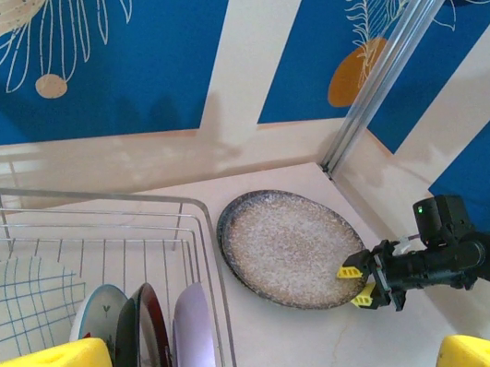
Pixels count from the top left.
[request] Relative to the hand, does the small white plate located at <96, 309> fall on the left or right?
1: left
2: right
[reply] 1
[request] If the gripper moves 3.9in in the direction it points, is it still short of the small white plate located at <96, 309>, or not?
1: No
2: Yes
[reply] 2
